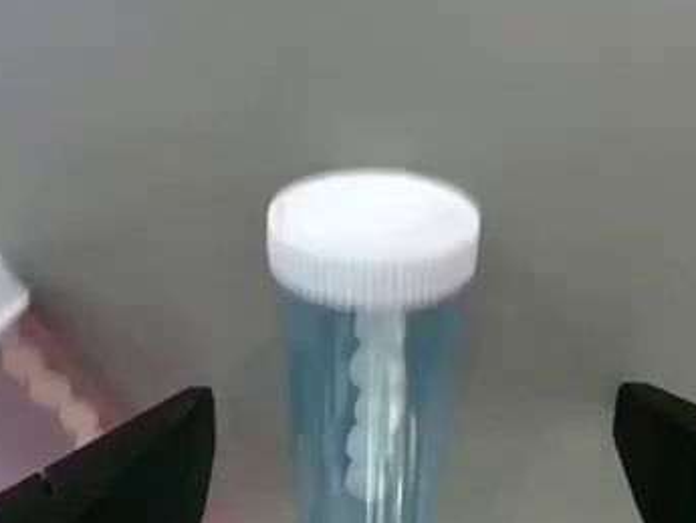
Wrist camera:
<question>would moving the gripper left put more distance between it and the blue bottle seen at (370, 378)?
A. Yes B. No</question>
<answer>B. No</answer>
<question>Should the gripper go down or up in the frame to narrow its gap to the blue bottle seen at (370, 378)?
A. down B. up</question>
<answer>B. up</answer>
